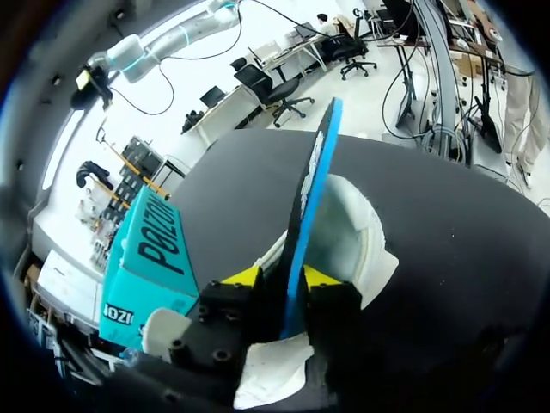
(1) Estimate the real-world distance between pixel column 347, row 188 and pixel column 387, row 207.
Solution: 12.0cm.
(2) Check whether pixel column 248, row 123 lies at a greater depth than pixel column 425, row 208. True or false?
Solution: True.
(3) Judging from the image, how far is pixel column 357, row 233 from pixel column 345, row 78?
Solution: 305.7cm.
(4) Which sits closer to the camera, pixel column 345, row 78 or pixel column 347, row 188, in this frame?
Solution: Pixel column 347, row 188.
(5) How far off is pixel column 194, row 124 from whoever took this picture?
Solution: 221.2cm.
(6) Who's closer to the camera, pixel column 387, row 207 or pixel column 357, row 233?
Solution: Pixel column 357, row 233.
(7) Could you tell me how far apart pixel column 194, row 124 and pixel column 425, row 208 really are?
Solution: 270.8cm.
